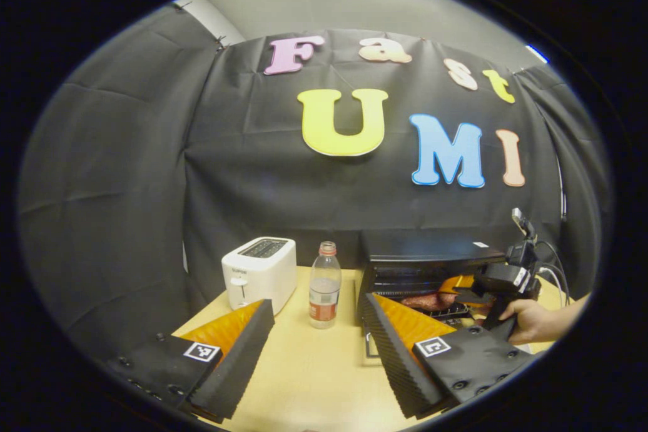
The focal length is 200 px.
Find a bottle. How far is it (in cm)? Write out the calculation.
Position in the image: (326, 271)
Edge pixels: (309, 285), (340, 285)
Size in pixels = 340 - 309 = 31 px
Real size ≈ 6.3 cm
Depth = focal length × real size / size in pixels = 200 × 6.3 / 31 = 40.6 cm
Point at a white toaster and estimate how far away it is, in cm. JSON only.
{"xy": [259, 265], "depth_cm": 39.2}
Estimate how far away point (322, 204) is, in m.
0.729
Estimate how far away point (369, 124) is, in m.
0.666
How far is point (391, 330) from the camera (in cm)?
8.5
